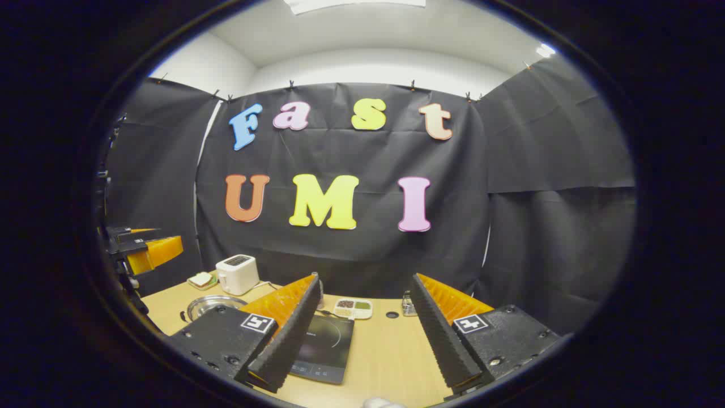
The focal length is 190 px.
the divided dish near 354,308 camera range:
67.4 cm.
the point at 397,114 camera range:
94.6 cm.
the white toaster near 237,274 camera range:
61.4 cm.
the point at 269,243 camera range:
91.2 cm.
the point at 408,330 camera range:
51.7 cm.
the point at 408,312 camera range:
61.4 cm.
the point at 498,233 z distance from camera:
76.5 cm.
